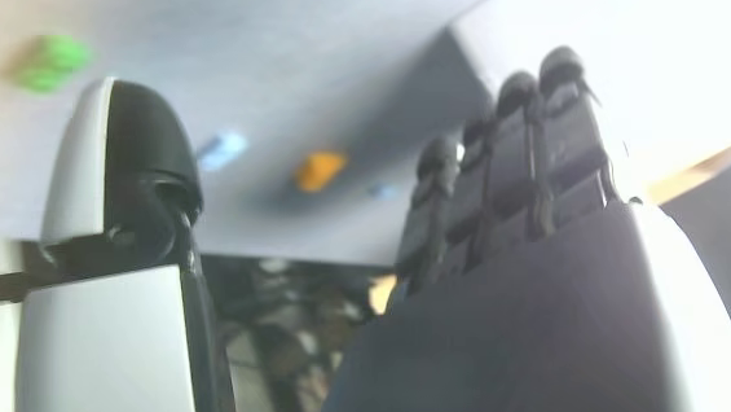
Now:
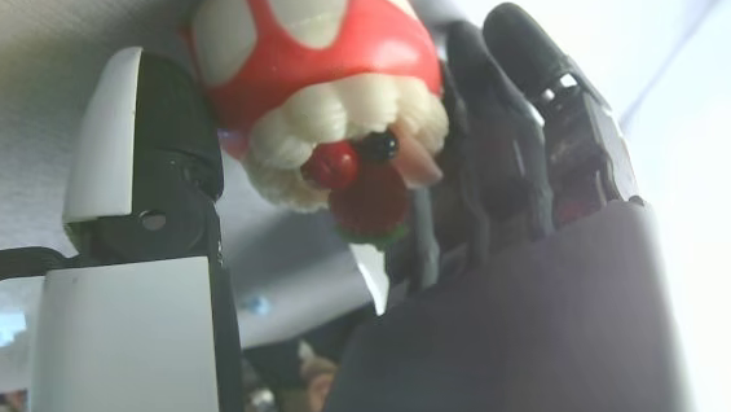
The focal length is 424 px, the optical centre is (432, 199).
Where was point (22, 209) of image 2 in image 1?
[259, 3]
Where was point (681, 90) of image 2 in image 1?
out of view
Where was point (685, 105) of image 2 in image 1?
out of view
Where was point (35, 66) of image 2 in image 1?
out of view
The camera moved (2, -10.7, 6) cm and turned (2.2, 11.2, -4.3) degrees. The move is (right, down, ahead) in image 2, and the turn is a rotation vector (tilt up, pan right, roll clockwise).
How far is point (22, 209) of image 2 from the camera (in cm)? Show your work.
Same point in image 1: (259, 3)
Lens distortion: small
Corrected for the turn = (259, 3) rotated by (-2.2, -11.2, 4.3) degrees = (174, -13)
Shift in y = -13 - 209 = -222 px
Pixels from centre = -13 - 199 = -212 px
Depth = (focal length × move down - pixels from centre × move ahead) / shift = (424 × (-10.7) - (-212) × 6) / (-222) = (-4536.8 - (-1272)) / (-222) = -3264.8 / (-222) = 14.7 cm
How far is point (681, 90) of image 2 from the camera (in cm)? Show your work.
Same point in image 1: out of view, so can't triangulate
Depth ≈ 32.4 cm
